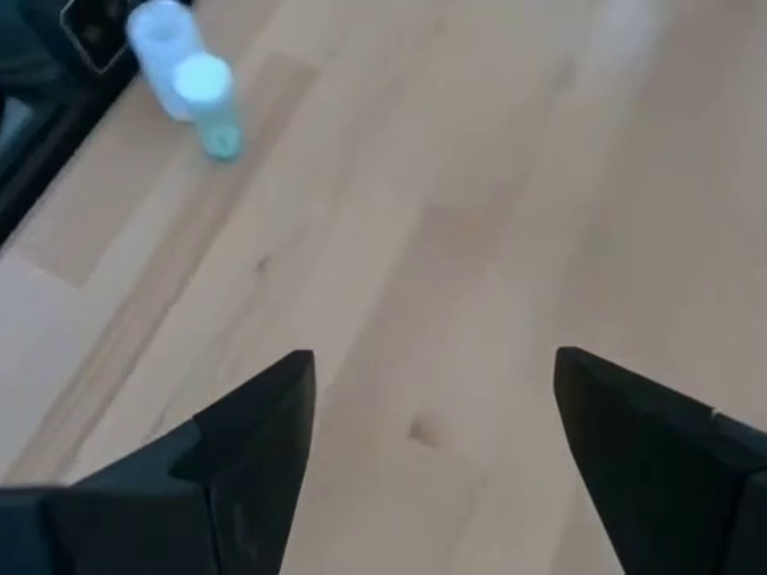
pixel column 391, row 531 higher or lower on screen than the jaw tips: lower
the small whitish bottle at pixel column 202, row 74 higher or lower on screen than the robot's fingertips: higher
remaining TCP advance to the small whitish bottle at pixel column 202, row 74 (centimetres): 16.8
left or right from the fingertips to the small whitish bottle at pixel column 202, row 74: left
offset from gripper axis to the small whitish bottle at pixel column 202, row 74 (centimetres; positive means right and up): -10.3, 6.2
